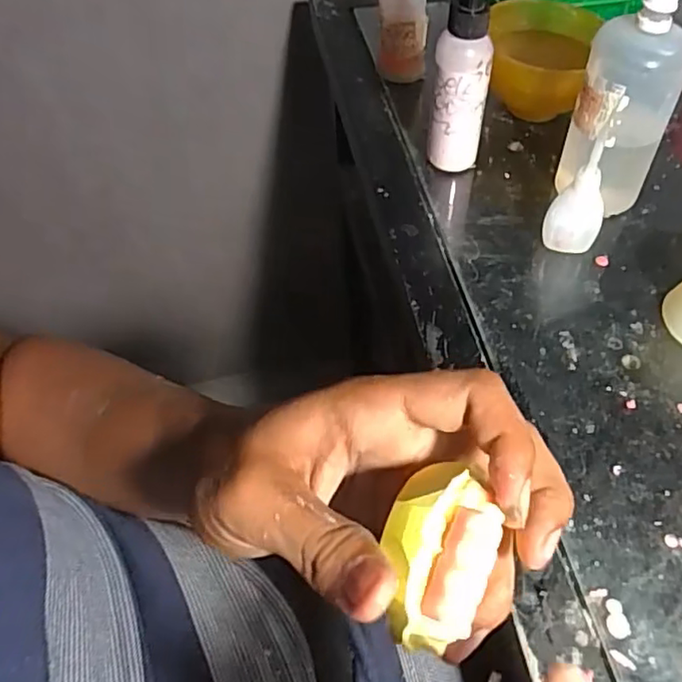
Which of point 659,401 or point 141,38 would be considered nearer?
point 659,401

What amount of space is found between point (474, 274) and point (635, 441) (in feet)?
0.467

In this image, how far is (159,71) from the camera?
0.727m

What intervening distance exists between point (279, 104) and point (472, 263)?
0.479m

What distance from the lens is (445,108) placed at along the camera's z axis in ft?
1.298

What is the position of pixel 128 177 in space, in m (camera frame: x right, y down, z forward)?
(-0.271, -0.222, 0.854)

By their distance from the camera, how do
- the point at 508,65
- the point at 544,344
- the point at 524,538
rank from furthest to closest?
the point at 508,65 > the point at 544,344 > the point at 524,538

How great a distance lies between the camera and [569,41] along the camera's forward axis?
1.536 ft

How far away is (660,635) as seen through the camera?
0.862ft

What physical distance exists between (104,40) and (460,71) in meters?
0.487

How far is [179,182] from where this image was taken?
0.868 metres

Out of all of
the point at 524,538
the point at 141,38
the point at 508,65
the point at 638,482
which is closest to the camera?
the point at 524,538

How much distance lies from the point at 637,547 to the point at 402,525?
162mm

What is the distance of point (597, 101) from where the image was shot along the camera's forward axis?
0.349 m

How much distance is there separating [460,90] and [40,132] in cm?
61.1

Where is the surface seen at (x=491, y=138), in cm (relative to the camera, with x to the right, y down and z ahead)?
(12.6, -16.6, 47.1)

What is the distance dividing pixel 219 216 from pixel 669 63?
692 mm

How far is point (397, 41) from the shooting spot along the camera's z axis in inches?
18.89

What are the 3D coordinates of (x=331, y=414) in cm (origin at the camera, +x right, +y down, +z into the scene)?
(0.0, 2.5, 22.0)

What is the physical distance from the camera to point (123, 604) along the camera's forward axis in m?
0.286

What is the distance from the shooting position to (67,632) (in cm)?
25.9

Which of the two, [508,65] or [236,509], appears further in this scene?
[508,65]

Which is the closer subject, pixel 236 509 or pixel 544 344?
pixel 236 509
